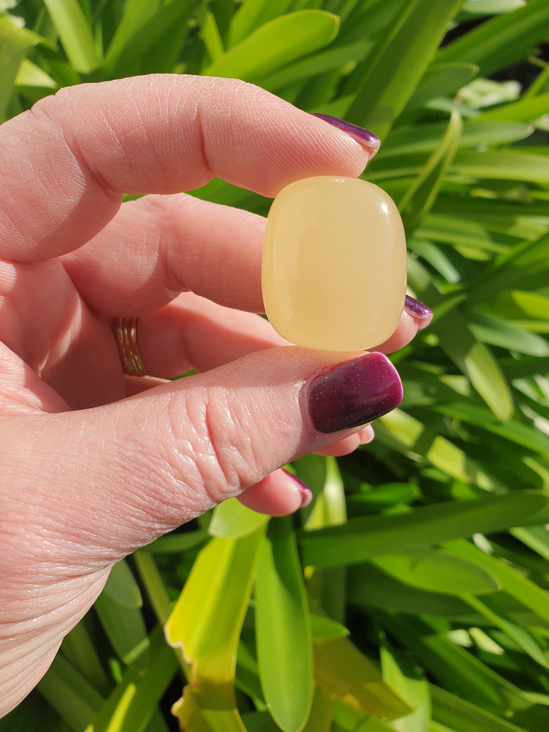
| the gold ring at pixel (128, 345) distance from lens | 0.14 meters |
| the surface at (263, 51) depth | 0.15 meters |
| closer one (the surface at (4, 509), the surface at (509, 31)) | the surface at (4, 509) |
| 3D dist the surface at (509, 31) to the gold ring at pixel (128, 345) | 0.13 meters |
